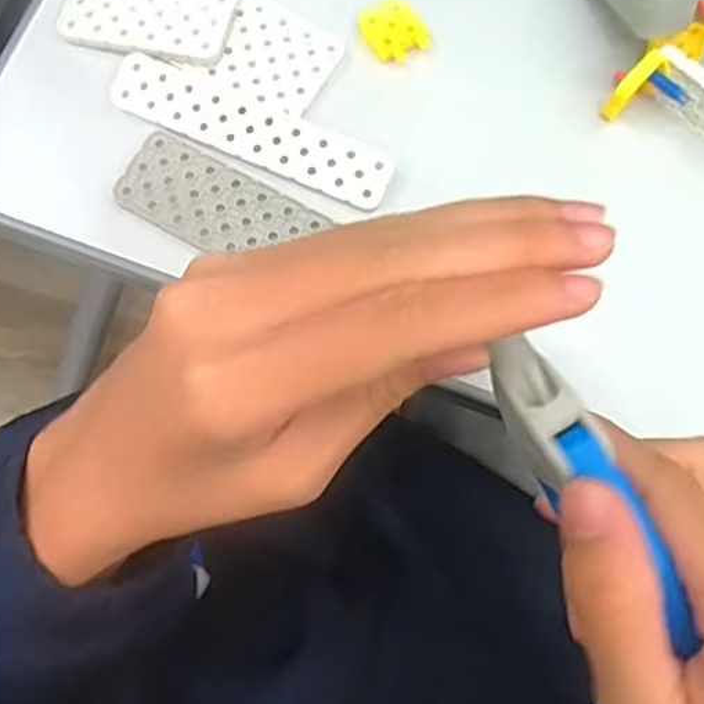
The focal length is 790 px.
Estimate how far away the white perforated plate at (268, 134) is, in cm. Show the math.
Edges: (116, 72), (388, 188)
Actual size ≈ 12.5 cm
Size in pixels = √((388 - 116)² + (188 - 72)²) = 296 px
Distance = focal length × actual size / size in pixels = 790 × 12.5 / 296 = 33.4 cm
